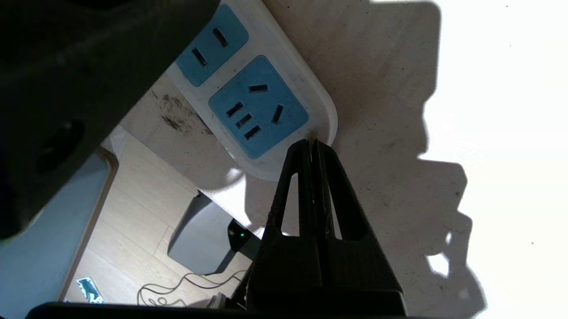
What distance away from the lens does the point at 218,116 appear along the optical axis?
0.489 ft

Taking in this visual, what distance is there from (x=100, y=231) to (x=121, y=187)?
0.304 m

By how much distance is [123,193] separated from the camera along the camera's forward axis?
1118 mm

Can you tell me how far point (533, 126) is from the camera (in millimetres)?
119

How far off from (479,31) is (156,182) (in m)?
1.124

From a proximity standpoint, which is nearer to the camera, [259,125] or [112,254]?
[259,125]

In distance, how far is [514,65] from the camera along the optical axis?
0.113 metres

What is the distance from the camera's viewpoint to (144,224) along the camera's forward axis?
1.159m

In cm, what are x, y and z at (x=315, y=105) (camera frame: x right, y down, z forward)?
(1.5, -2.6, 13.6)

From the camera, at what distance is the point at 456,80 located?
12.0 cm

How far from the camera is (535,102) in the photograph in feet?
0.382

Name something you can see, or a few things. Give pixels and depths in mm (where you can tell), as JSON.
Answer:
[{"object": "power strip", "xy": [321, 106], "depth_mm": 136}, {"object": "grey box", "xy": [199, 239]}]

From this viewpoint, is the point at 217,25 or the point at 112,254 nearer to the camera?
the point at 217,25

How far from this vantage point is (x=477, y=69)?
0.382 feet

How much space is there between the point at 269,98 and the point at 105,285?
1.644 m

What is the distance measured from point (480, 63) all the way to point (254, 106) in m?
0.099

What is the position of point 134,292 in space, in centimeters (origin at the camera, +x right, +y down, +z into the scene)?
(-70.7, 62.5, 134.4)

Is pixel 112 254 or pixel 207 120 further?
pixel 112 254
